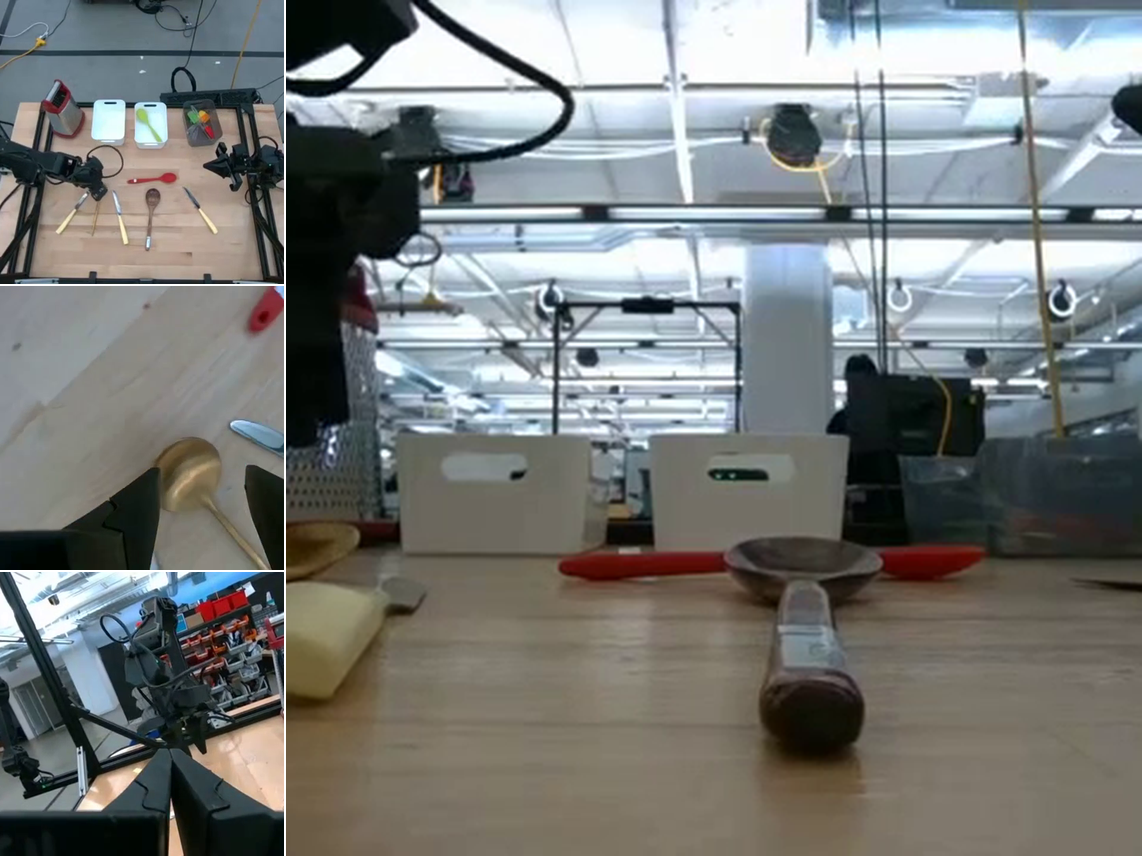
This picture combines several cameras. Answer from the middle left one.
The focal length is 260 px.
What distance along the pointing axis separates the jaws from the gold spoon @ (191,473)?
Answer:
~3.9 cm
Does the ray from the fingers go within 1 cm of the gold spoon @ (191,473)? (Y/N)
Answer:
N
